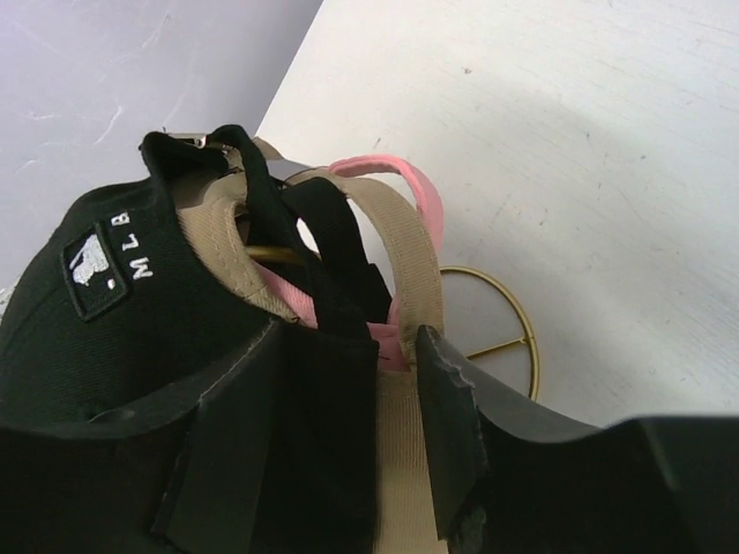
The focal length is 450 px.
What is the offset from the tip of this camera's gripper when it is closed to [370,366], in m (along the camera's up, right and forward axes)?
(-0.009, 0.006, -0.007)

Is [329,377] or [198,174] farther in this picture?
[198,174]

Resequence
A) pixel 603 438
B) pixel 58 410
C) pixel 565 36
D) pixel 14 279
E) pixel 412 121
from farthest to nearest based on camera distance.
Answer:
pixel 14 279 > pixel 412 121 > pixel 565 36 > pixel 58 410 > pixel 603 438

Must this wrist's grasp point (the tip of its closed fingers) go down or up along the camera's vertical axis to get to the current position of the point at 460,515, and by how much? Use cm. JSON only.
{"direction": "down", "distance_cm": 2.3}

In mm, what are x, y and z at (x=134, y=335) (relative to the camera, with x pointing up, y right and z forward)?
(-16, -72, 137)

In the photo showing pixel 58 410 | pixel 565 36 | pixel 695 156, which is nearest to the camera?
pixel 58 410

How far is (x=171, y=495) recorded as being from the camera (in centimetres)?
6.3

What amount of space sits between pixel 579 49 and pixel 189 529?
1.105 ft

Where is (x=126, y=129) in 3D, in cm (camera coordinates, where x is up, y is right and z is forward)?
(19.2, -30.3, 55.7)

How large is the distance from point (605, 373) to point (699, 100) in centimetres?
15.6

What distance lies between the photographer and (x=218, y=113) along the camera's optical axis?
60.0cm

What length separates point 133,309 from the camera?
0.453 feet

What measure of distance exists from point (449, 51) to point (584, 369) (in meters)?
0.272

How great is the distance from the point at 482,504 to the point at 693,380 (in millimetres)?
217

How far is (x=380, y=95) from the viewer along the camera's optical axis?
422 millimetres

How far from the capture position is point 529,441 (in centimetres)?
4.7

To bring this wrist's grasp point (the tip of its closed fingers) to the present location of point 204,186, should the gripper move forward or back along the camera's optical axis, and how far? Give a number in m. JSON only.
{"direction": "forward", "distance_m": 0.026}

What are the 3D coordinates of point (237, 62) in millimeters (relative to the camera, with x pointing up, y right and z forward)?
(280, -168, 568)

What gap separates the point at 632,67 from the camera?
0.268 metres

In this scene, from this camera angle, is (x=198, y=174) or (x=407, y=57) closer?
(x=198, y=174)

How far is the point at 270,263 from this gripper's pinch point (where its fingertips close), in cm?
3.8

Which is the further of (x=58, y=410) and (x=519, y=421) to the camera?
(x=58, y=410)

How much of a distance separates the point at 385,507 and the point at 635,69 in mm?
279

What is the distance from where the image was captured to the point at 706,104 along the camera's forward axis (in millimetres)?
239

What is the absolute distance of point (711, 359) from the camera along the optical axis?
0.726 ft

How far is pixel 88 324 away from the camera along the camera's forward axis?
0.138m

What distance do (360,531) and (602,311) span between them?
18.9 centimetres
